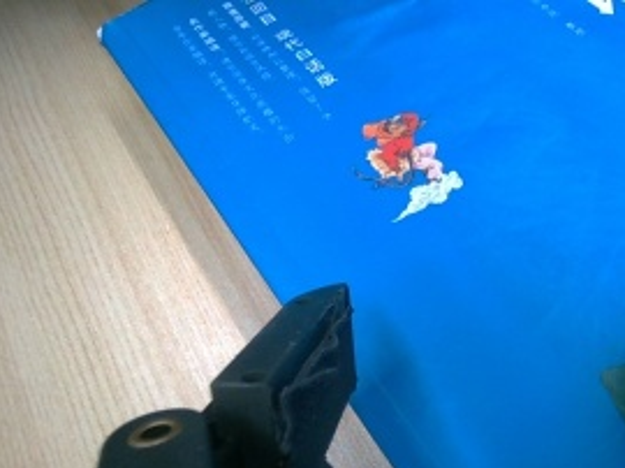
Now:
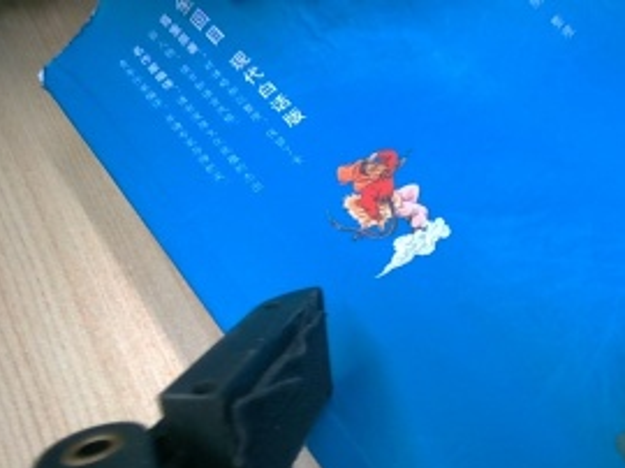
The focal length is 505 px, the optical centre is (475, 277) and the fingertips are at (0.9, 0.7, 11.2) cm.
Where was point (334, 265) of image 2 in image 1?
[355, 211]
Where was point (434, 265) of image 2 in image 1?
[446, 212]
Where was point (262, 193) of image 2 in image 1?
[293, 143]
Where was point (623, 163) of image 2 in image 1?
[622, 127]
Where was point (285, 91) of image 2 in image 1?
[320, 57]
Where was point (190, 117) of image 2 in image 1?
[232, 74]
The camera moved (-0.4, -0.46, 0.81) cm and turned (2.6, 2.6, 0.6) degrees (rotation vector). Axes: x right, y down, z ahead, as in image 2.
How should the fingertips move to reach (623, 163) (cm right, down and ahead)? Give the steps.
Same point in image 1: (622, 127)
Lens distortion: small
Corrected for the turn = (622, 127) rotated by (-2.6, -2.6, -0.6) degrees = (594, 152)
Parallax in x = 594 - 623 = -29 px
Pixels from centre = 594 - 475 = 119 px
Depth = (focal length × move right - pixels from centre × move ahead) / parallax = (505 × (-0.4) - 119 × 0.81) / (-29) = (-202 - 96.39) / (-29) = -298.39 / (-29) = 10.3 cm
Right of the camera = (x - centre x) × depth / focal length = (623 - 475) × 10.3 / 505 = 3.0 cm
Down from the camera = (y - centre y) × depth / focal length = (163 - 277) × 10.3 / 505 = -2.3 cm
Offset = (right, down, depth) - fingertips = (3.0, -2.3, 10.3) - (0.9, 0.7, 11.2) = (2.1, -3.0, -0.9) cm
Between the fingers? no
